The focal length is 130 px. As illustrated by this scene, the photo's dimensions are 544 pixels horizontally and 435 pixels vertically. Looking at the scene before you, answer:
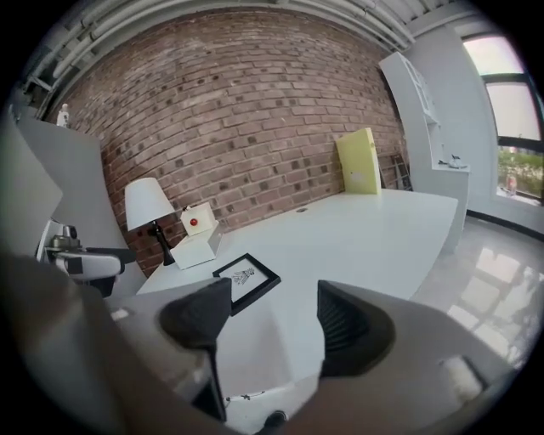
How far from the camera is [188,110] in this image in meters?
0.446

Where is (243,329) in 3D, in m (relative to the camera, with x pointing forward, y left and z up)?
(0.159, 0.046, -0.172)

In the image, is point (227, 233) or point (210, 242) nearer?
point (210, 242)

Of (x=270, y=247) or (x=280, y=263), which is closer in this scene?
(x=280, y=263)

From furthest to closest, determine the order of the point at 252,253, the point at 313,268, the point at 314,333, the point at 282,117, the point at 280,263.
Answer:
the point at 282,117 → the point at 252,253 → the point at 280,263 → the point at 313,268 → the point at 314,333

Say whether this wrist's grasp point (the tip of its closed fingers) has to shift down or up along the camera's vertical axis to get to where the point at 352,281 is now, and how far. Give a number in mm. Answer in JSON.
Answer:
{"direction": "down", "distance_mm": 57}

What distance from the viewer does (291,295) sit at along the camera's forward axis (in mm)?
203

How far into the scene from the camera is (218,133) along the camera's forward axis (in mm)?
518

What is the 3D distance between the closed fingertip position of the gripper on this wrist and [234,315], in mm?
154

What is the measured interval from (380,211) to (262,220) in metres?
0.524

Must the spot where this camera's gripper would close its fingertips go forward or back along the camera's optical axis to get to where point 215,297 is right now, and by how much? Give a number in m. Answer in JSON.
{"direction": "back", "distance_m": 0.037}

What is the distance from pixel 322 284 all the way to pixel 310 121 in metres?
0.810

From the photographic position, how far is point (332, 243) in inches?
12.20

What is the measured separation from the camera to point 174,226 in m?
0.557

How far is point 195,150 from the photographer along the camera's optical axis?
0.508 metres

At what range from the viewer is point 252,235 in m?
0.508

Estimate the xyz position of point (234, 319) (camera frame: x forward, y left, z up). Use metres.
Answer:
(0.179, 0.066, -0.172)

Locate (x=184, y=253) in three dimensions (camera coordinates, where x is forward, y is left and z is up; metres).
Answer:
(0.368, 0.293, -0.118)

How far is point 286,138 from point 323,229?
50.4 centimetres

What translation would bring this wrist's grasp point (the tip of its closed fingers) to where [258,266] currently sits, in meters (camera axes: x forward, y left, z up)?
(0.185, 0.028, -0.062)

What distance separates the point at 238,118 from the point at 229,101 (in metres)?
0.110

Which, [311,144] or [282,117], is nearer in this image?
[282,117]

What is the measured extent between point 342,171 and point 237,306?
2.753ft

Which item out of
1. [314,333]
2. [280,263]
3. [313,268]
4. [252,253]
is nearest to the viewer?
[314,333]

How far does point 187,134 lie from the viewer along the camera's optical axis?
0.479 meters

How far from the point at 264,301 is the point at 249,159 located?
584 mm

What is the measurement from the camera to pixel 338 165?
0.714m
